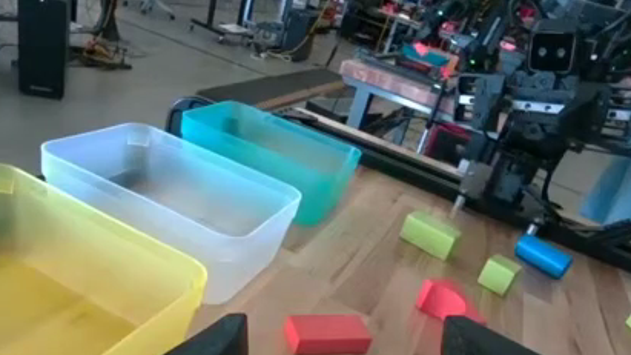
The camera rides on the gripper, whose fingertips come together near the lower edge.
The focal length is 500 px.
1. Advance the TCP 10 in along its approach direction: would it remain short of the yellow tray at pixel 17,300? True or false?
false
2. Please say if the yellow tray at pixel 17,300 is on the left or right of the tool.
left
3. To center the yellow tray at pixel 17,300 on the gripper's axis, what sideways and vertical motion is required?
7.9 in left / 3.2 in down
